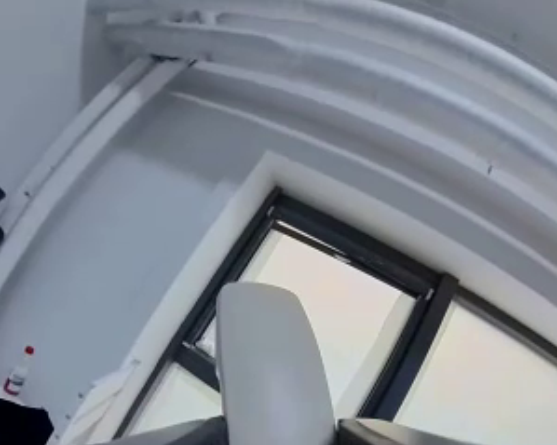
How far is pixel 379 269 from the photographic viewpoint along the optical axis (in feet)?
3.960

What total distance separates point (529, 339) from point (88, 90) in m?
2.677

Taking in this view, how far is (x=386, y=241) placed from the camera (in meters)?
1.259

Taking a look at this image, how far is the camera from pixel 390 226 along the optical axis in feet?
3.715

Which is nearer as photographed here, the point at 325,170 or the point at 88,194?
the point at 325,170

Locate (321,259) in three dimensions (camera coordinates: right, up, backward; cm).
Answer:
(20.5, -17.5, -132.4)

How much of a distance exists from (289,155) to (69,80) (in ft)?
4.191

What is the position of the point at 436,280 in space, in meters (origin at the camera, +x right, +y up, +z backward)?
(0.717, -0.239, -1.145)

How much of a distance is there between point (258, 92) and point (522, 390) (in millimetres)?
1916

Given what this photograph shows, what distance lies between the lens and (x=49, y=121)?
1.294 meters

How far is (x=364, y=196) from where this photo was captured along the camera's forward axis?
107.6 cm

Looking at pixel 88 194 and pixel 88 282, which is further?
pixel 88 194

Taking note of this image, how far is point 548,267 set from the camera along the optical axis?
0.857 meters

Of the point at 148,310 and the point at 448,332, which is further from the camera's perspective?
the point at 448,332

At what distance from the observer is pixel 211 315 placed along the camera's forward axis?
1199mm

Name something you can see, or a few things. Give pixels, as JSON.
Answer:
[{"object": "white telephone handset", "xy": [269, 367]}]

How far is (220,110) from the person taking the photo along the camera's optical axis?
1.388 meters

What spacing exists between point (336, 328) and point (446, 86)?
101.6 centimetres
